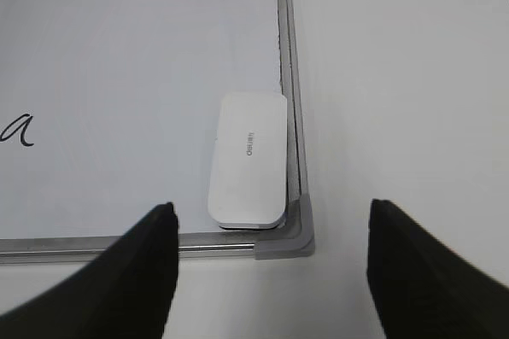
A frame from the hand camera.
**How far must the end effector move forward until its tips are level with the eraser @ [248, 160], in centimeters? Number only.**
21.7

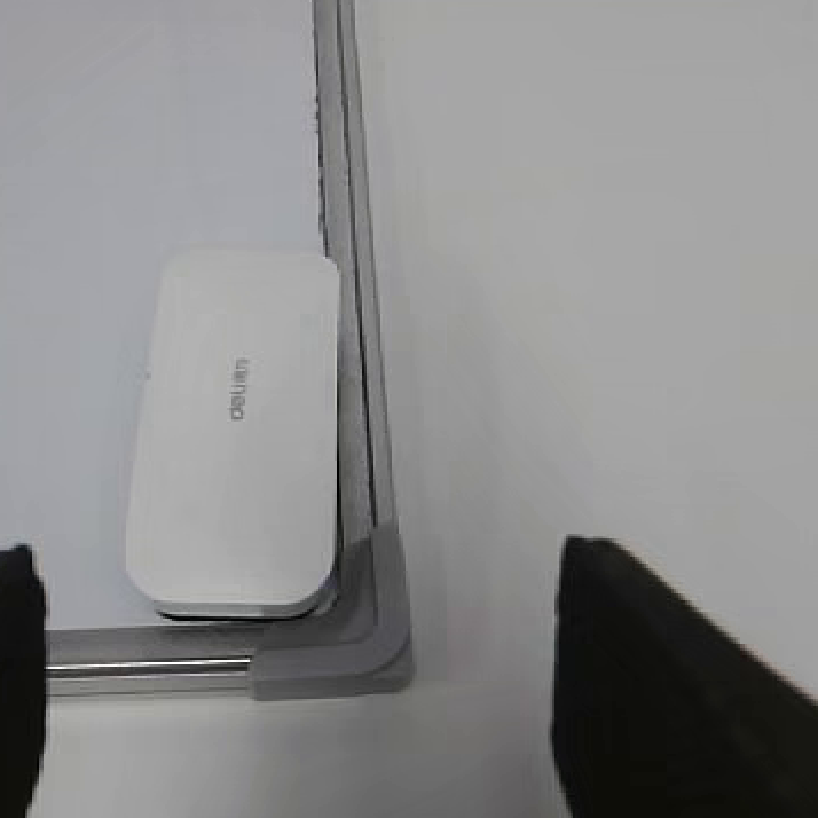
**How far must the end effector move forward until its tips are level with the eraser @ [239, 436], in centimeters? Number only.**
21.5

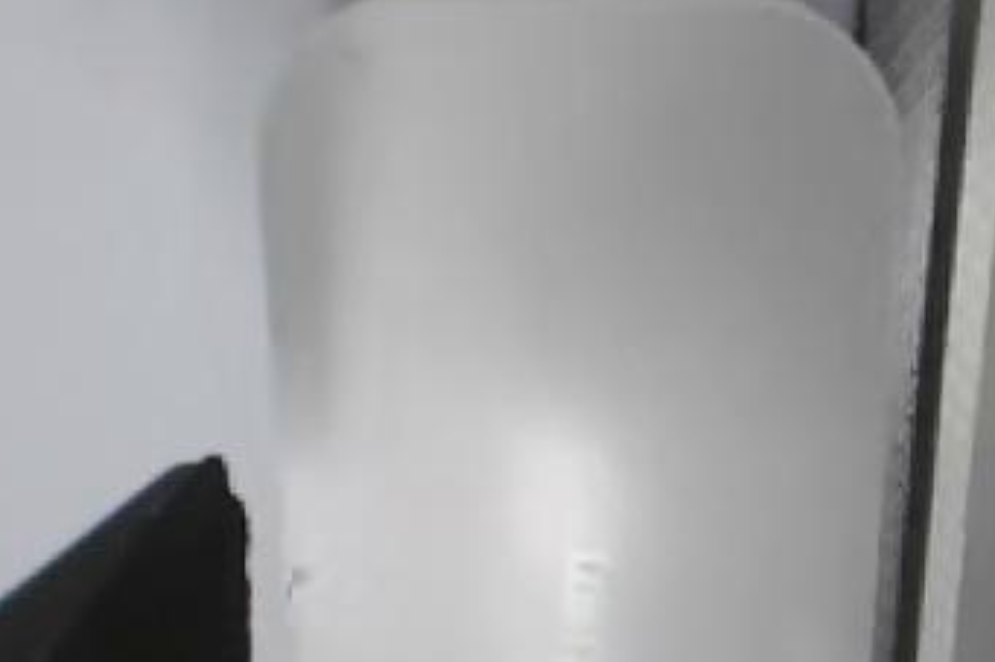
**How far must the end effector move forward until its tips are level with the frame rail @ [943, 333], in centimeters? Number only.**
5.2

